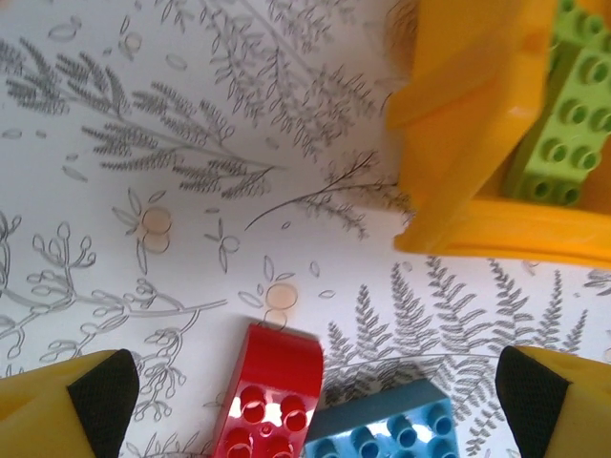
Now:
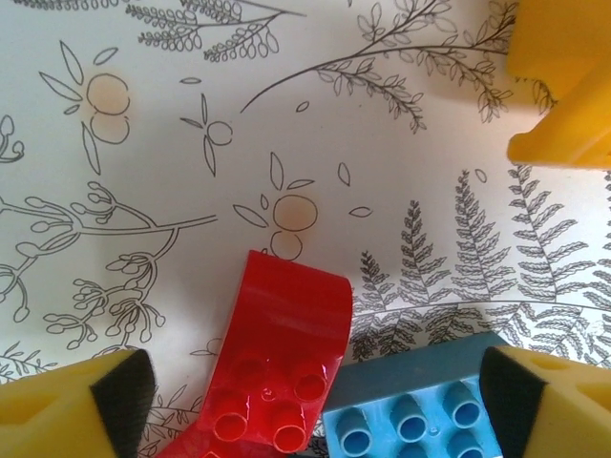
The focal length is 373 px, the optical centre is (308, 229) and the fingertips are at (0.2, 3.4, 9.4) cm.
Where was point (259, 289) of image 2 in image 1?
[257, 352]
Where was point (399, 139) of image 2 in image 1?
[351, 244]
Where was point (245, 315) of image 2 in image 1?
[250, 370]
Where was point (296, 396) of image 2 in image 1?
[286, 429]
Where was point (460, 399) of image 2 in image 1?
[403, 427]
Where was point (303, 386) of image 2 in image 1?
[290, 421]
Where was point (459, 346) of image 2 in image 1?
[403, 390]
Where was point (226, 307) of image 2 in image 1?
[231, 368]
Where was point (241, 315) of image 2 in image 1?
[247, 370]
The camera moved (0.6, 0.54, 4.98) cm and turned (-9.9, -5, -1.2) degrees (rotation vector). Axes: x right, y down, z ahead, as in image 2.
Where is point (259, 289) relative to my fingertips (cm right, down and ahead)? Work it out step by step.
In image 1: (257, 352)
Lens distortion: small
Without the rotation = (257, 352) rotated by (9.9, 5, 1.2) degrees = (290, 282)
Disparity in x = 290 − 259 = 31 px
Pixels from centre = 290 − 308 = -18 px
Depth = (focal length × move right − pixels from centre × move ahead) / disparity = (373 × 0.6 − (-18) × 4.98) / 31 = (223.8 − (-89.64)) / 31 = 313.44 / 31 = 10.1 cm
Right of the camera = (x − centre x) × depth / focal length = (259 − 308) × 10.1 / 373 = -1.3 cm
Down from the camera = (y − centre y) × depth / focal length = (289 − 229) × 10.1 / 373 = 1.6 cm
From the fingertips = (right, down, depth) − fingertips = (-1.3, 1.6, 10.1) − (0.2, 3.4, 9.4) = (-1.5, -1.8, 0.7) cm
If I closed now, would that point be between the fingertips? maybe
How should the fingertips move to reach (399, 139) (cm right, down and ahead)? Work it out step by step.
In image 1: (351, 244)
Lens distortion: small
Without the rotation = (351, 244) rotated by (9.9, 5, 1.2) degrees = (385, 180)
Disparity in y = 180 − 139 = 41 px
Pixels from centre = 180 − 229 = -49 px
Depth = (focal length × move down − pixels from centre × move ahead) / disparity = (373 × 0.54 − (-49) × 4.98) / 41 = (201.42 − (-244.02)) / 41 = 445.44 / 41 = 10.9 cm
Right of the camera = (x − centre x) × depth / focal length = (399 − 308) × 10.9 / 373 = 2.7 cm
Down from the camera = (y − centre y) × depth / focal length = (139 − 229) × 10.9 / 373 = -2.6 cm
From the fingertips = (right, down, depth) − fingertips = (2.7, -2.6, 10.9) − (0.2, 3.4, 9.4) = (2.5, -6.0, 1.5) cm
If I closed now, would that point be between the fingertips? no
